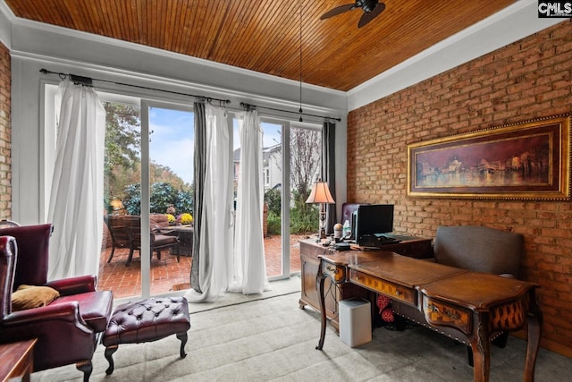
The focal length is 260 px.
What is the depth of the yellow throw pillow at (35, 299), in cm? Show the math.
Endpoints: (10, 300), (59, 292)
True span ≈ 37.0 cm
Span in pixels = √((59 - 10)² + (300 - 292)²) = 50 px
Distance from the camera = focal length · true span / span in pixels = 260 · 37.0 / 50 = 192.4 cm
